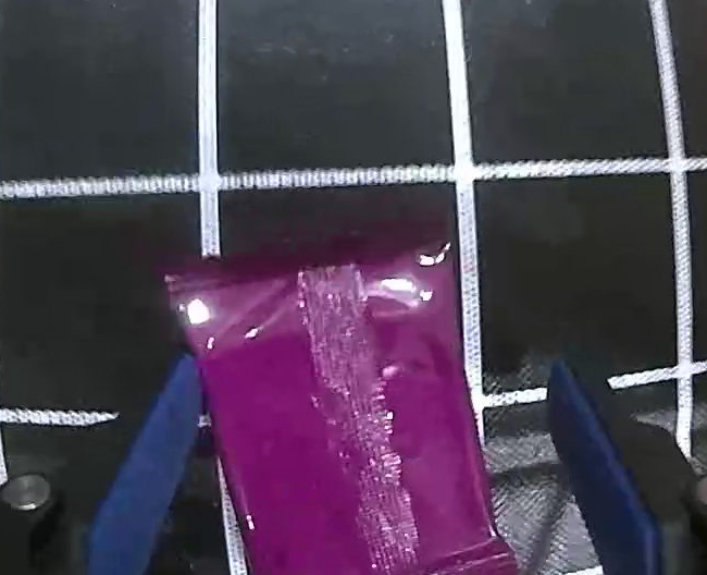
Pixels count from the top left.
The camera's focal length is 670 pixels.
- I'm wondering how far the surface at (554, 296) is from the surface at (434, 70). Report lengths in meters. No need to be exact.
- Estimated: 0.05 meters.
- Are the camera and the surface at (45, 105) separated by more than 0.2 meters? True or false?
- False
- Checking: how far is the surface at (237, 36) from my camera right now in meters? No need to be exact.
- Around 0.12 meters.
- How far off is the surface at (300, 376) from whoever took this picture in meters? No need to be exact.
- The surface at (300, 376) sits about 0.12 meters away.
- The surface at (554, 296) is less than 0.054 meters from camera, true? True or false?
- False
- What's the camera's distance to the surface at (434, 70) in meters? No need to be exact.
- 0.13 meters.
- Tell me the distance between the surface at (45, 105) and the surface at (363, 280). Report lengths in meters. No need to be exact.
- Approximately 0.07 meters.
